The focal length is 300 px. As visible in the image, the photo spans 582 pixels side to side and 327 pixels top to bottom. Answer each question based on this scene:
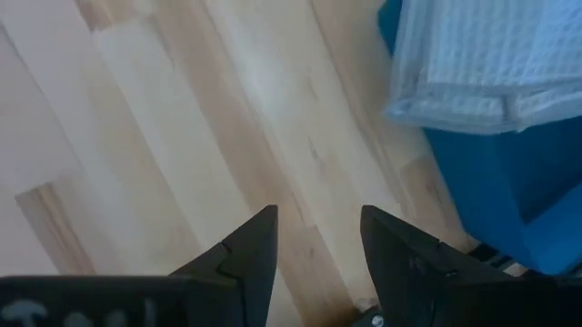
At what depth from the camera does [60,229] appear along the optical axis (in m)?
0.195

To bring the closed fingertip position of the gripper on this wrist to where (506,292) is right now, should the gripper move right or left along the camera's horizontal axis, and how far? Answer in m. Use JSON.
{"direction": "right", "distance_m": 0.020}

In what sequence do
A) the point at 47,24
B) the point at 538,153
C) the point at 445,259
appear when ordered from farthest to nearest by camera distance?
the point at 538,153
the point at 47,24
the point at 445,259

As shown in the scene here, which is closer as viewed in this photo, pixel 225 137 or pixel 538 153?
pixel 225 137

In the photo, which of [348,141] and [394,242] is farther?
[348,141]

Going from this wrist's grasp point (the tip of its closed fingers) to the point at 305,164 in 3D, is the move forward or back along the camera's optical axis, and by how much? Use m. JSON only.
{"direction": "forward", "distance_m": 0.129}

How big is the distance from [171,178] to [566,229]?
1.072 ft

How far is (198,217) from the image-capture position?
21.7 centimetres

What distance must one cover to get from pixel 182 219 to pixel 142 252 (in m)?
0.035

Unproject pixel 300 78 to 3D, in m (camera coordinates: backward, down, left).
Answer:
(-0.235, -0.069, -0.007)

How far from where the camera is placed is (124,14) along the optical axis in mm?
202

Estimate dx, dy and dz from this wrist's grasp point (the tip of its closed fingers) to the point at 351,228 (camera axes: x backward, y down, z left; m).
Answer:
(-0.141, 0.035, -0.040)

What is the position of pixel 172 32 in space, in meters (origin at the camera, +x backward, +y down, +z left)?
(-0.210, -0.095, 0.086)

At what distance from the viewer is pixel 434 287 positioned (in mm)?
60

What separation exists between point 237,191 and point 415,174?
0.157 metres

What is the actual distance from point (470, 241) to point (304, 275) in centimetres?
16.8

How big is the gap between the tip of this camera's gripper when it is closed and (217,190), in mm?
129

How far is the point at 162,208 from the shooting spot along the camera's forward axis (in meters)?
0.210

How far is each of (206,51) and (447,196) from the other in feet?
0.801

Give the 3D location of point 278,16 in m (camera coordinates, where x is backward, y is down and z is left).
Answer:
(-0.230, -0.116, 0.011)

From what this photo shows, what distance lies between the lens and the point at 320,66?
0.240 m

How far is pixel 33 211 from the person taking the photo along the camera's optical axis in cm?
19.1

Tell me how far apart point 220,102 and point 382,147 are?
0.140m

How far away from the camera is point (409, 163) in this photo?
0.865 ft

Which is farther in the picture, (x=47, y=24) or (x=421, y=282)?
(x=47, y=24)

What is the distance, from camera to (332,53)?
0.242 metres

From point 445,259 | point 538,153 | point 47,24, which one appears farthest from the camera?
point 538,153
